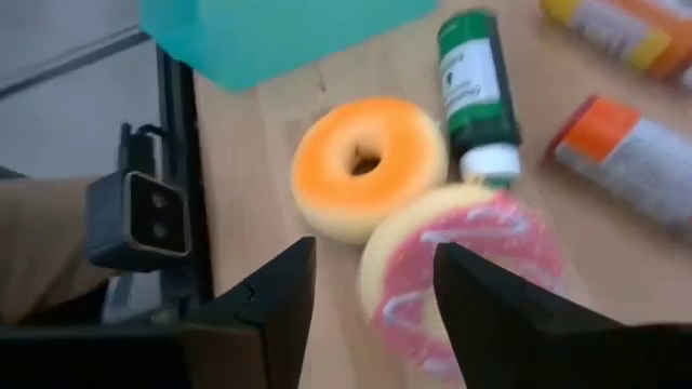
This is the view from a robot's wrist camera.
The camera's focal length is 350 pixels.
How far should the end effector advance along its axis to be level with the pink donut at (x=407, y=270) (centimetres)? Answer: 1.7 cm ahead.
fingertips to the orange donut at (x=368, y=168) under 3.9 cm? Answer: No.
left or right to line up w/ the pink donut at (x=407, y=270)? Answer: Pretty sure it's right.
